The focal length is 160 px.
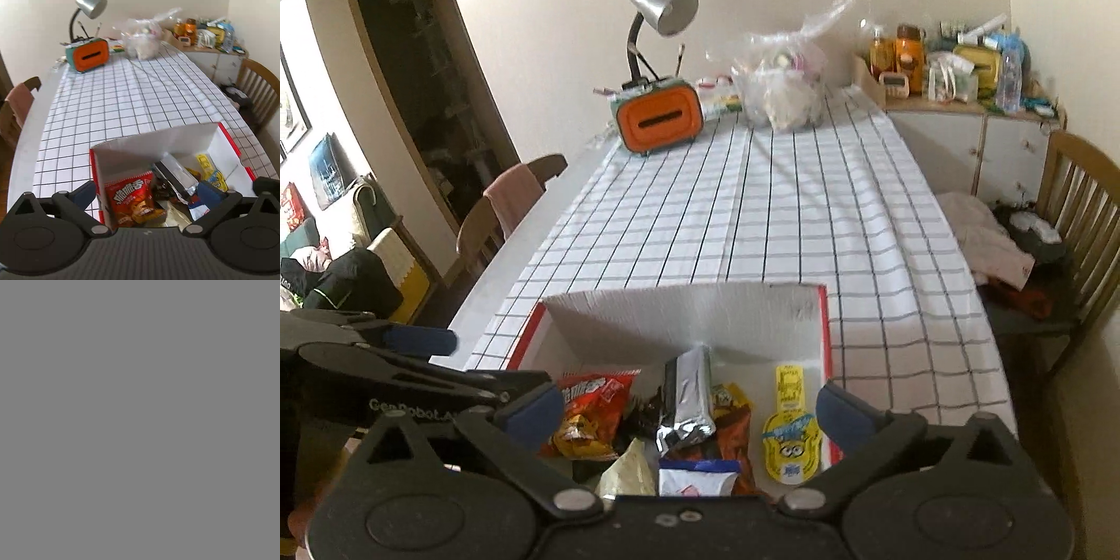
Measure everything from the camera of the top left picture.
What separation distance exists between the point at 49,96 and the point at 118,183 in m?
0.54

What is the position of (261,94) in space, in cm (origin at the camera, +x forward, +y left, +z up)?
(88.7, -87.1, 33.3)

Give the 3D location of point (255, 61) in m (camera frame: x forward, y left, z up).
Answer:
(0.865, -0.850, 0.598)

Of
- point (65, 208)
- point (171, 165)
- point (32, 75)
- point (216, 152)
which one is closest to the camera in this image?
point (65, 208)

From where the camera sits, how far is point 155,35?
0.70 meters

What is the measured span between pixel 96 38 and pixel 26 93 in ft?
1.52

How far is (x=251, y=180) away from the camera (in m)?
0.24

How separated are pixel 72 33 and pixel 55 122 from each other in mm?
660

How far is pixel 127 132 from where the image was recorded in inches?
18.01

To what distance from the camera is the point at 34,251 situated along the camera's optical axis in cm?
3.9

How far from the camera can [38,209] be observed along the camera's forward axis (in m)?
0.07

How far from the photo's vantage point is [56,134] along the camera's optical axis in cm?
46.0

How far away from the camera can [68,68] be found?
0.74 m

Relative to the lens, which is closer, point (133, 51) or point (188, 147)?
point (188, 147)

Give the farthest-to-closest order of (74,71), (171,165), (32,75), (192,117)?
(32,75)
(74,71)
(192,117)
(171,165)

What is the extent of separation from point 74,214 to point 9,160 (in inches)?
27.62

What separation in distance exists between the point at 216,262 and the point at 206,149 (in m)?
0.39

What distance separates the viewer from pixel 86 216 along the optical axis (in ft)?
0.23

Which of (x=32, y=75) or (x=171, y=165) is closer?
(x=171, y=165)

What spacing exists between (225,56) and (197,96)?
0.67 metres

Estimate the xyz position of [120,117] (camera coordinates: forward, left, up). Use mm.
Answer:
(495, 60, 69)

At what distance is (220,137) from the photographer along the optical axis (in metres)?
0.33

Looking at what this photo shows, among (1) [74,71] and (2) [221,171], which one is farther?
(1) [74,71]
